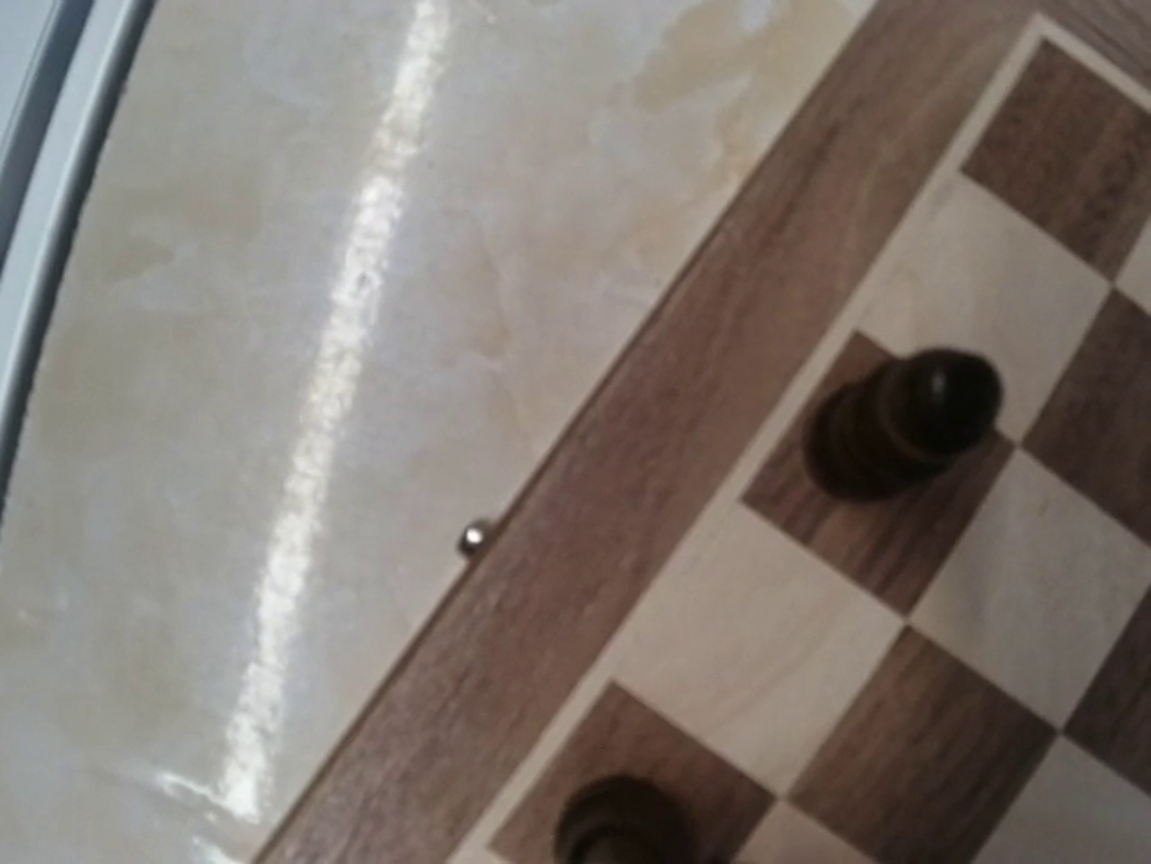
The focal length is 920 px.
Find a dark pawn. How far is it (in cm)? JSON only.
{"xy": [896, 427], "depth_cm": 9.4}
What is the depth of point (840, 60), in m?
0.14
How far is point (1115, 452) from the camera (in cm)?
12.5
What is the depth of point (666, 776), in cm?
12.4
